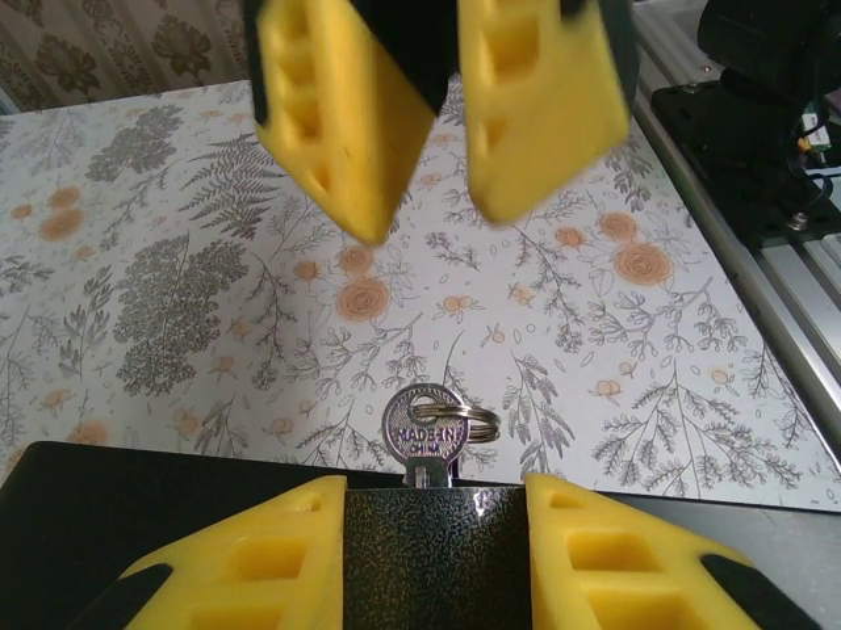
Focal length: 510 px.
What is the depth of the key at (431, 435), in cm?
9.1
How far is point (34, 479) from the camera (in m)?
0.125
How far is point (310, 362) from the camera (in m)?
0.345
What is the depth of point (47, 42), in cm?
58.7
